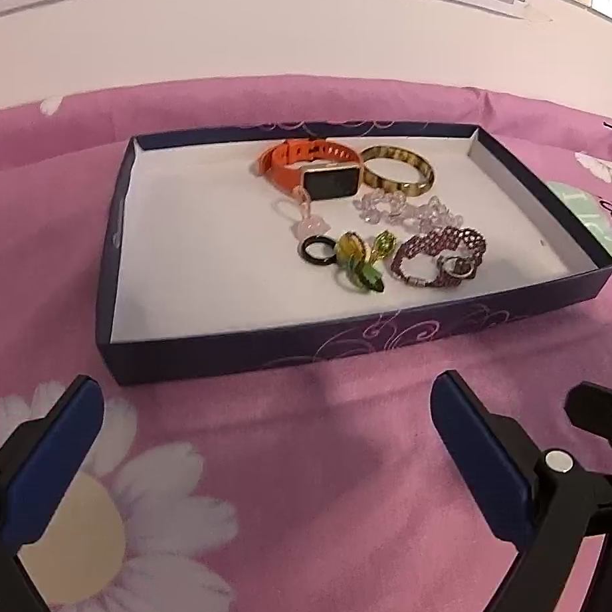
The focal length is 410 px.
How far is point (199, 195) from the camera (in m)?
0.269
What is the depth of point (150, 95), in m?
0.330
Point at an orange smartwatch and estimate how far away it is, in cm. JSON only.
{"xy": [337, 179], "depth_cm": 26.2}
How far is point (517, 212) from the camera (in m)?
0.274
